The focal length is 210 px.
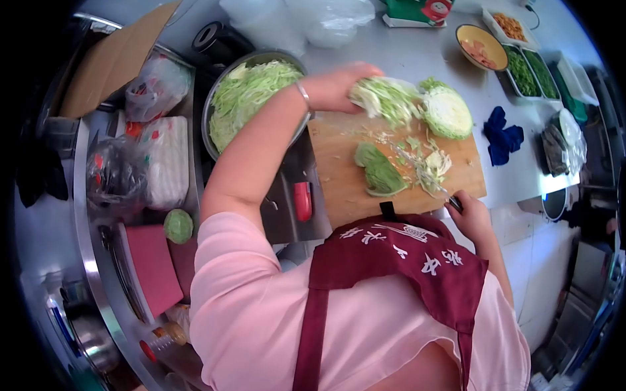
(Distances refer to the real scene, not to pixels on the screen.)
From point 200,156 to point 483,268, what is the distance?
0.774m

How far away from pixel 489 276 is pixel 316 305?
239mm

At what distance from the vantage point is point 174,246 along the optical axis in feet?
2.097

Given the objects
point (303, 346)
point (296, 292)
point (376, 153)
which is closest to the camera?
point (303, 346)

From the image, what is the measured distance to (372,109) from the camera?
25.9 centimetres

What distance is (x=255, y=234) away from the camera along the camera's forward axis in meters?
0.244

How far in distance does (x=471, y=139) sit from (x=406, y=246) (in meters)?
0.471

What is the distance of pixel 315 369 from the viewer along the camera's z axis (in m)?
0.122

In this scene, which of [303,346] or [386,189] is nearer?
[303,346]

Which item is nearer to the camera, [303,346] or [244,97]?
[303,346]

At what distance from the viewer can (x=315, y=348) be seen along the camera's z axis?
137mm

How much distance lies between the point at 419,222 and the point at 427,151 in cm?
22.0

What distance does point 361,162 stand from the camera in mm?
481

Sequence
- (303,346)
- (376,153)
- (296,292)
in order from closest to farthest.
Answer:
1. (303,346)
2. (296,292)
3. (376,153)

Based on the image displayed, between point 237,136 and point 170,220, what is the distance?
429mm

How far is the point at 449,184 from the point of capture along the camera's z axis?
47.2 centimetres

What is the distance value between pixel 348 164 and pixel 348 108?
0.881 feet

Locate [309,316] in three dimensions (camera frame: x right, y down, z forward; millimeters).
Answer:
(-5, 111, 164)

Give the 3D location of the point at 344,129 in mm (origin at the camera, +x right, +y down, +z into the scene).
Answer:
(87, -185, 552)

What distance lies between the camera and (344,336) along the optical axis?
15.2cm

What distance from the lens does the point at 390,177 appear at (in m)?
0.446

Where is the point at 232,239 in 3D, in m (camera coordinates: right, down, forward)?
(-0.092, 0.049, 0.217)

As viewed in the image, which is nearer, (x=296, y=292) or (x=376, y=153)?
(x=296, y=292)
